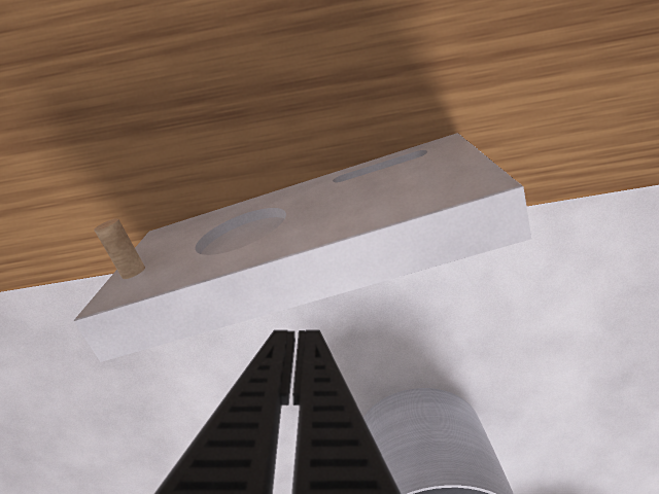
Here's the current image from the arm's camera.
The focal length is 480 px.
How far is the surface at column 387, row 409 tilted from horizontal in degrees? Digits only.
87
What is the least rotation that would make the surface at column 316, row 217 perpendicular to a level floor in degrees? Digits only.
0
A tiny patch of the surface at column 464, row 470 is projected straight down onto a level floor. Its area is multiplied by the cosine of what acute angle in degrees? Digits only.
89
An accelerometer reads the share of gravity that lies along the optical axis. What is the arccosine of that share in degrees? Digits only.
25
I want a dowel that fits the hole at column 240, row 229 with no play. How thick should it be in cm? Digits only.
4.3
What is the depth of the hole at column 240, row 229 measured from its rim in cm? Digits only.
0.5
